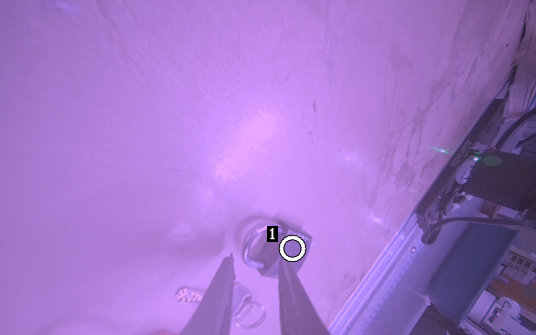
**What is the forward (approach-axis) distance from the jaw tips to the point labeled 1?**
0.019 m

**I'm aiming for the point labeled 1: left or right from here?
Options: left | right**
right

